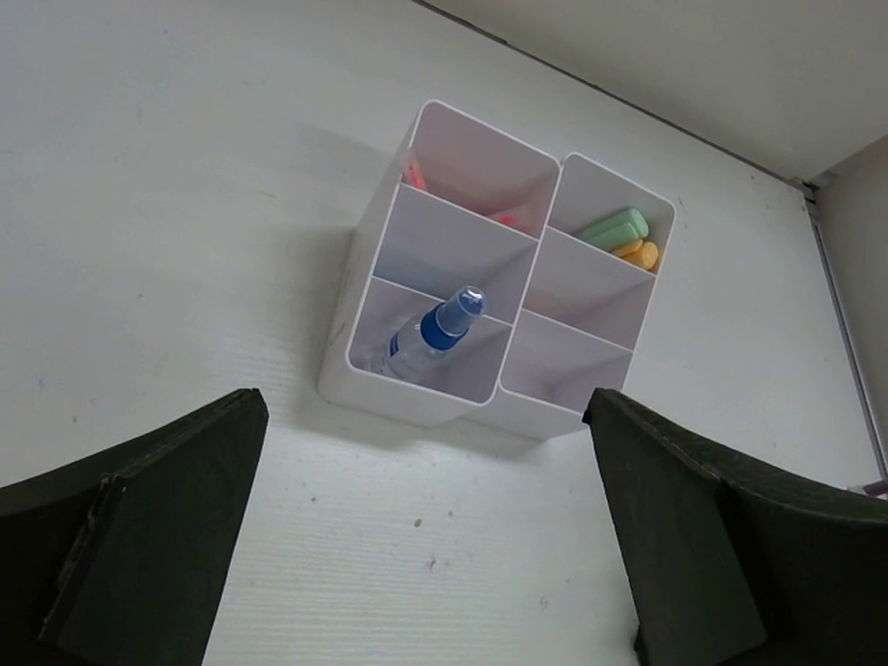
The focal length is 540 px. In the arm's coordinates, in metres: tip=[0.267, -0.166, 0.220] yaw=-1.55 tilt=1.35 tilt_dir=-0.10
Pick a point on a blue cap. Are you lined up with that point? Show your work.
Blue cap: at (446, 325)
Where the gripper would land if it went straight down: (283, 503)
Gap right in the image ≈ 0.053 m
Gap up in the image ≈ 0.076 m
Image right, in the arm's axes = (cos(yaw), sin(yaw)) = (cos(-1.55), sin(-1.55)) = (0.021, -1.000)
Image up, in the arm's axes = (-sin(yaw), cos(yaw)) = (1.000, 0.021)
Move = gap right · image right + gap up · image up = 0.053 · (0.021, -1.000) + 0.076 · (1.000, 0.021) = (0.077, -0.051) m
Target = tip + move = (0.267, -0.166) + (0.077, -0.051) = (0.344, -0.217) m
Distance to move = √(0.077² + (-0.051)²) = 0.092 m
Lined up (within 0.02 m)? 0.092 ≥ 0.02, so no
